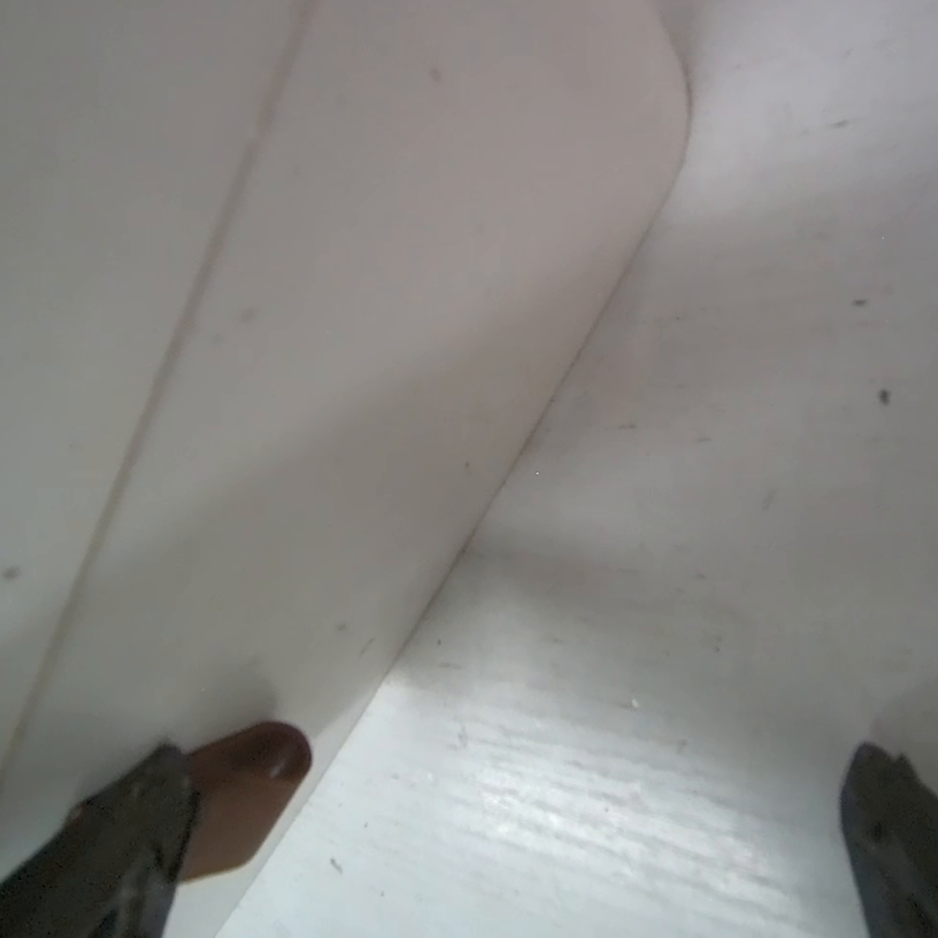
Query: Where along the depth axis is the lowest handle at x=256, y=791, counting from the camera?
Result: 4.0 in
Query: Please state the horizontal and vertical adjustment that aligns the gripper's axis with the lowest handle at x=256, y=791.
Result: 1.6 in left / 0.2 in down
